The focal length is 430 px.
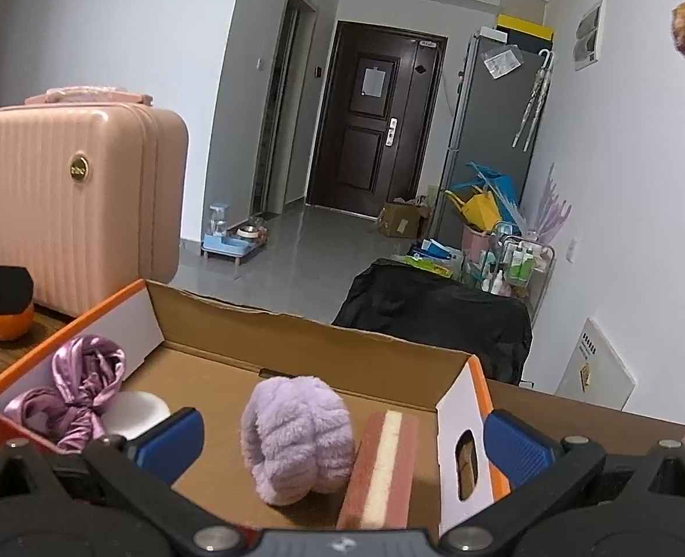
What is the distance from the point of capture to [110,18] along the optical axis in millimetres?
2374

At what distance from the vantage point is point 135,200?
39.1 centimetres

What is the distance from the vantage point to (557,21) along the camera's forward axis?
2.29 m

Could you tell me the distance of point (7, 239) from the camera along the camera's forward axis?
39.5 centimetres

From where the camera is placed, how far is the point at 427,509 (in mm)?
280

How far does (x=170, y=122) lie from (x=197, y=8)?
8.324 ft

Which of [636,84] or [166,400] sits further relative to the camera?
[636,84]

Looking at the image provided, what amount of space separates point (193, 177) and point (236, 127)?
0.50 meters

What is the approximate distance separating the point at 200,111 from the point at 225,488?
2.68m

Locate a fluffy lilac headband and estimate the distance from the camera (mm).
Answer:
(295, 440), 225 mm

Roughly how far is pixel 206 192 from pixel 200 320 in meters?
2.52

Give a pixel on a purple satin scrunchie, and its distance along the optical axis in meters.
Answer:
(84,385), 0.244 meters

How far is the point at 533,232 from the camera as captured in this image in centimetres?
205.1

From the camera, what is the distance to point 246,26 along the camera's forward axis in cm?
249.1

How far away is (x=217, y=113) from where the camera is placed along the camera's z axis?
2.55 m

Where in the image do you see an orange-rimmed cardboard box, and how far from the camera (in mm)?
(466, 391), 345 mm

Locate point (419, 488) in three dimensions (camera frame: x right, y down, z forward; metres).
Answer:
(0.059, 0.161, 0.301)

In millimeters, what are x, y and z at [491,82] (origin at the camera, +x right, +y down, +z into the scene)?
(967, -1299, 2507)

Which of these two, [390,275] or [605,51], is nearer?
[390,275]

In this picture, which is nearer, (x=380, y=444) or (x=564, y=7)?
(x=380, y=444)

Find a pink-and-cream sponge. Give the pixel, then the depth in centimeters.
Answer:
[382, 472], 21.9 centimeters
